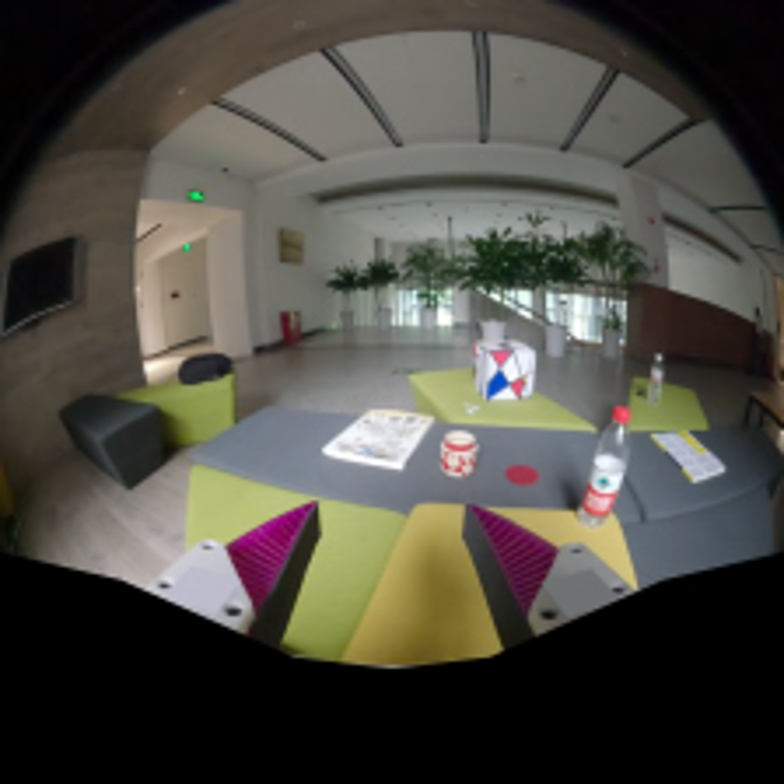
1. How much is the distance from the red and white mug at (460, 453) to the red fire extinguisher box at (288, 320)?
518.9 centimeters.
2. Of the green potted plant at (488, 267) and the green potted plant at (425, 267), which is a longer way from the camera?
The green potted plant at (425, 267).
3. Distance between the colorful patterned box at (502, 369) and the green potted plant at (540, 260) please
325.3 centimeters.
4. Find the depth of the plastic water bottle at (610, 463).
40.0 centimeters.
